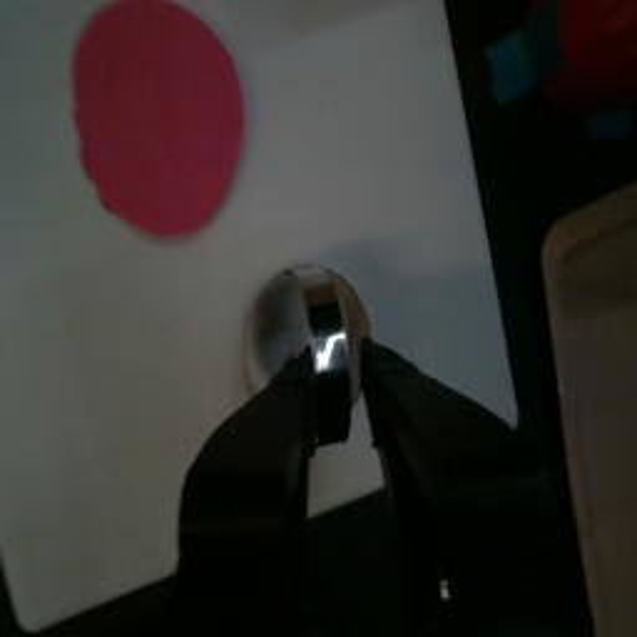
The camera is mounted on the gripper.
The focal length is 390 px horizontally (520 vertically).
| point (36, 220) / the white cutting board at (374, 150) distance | 184 mm |
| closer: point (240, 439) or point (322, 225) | point (240, 439) |
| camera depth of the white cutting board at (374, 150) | 224 mm |
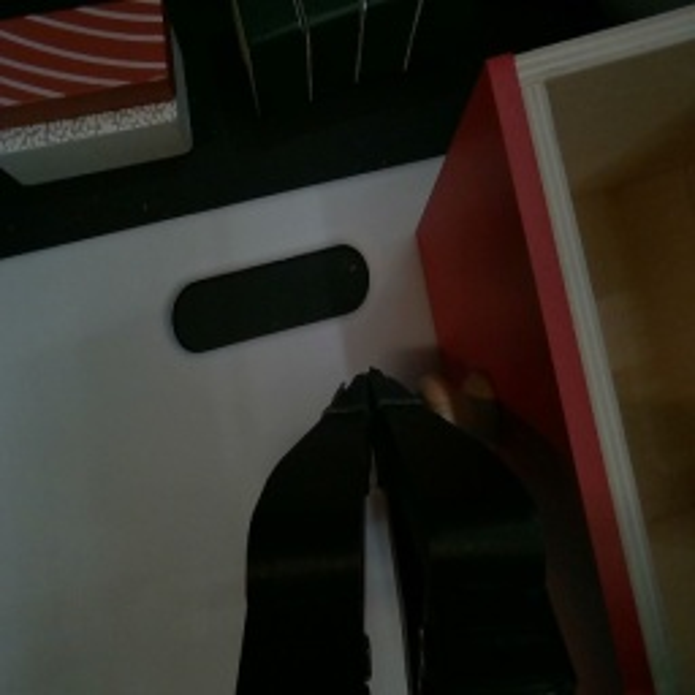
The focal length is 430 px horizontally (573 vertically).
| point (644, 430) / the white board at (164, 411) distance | 181 mm |
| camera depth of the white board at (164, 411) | 152 mm |
